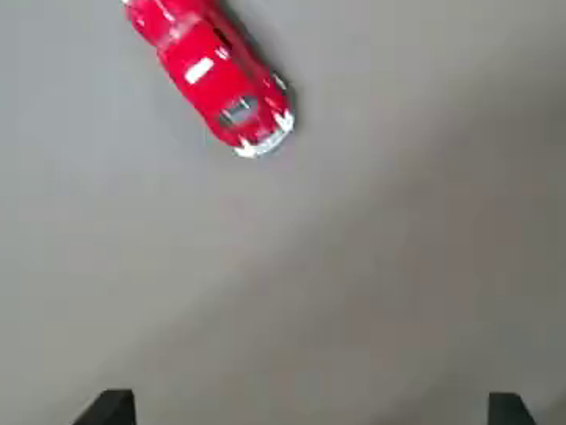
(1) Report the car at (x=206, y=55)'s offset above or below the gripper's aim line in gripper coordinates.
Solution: 106 millimetres up
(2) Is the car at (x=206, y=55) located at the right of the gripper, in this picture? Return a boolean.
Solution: false
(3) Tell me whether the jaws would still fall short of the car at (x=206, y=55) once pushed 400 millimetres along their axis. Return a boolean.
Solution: false
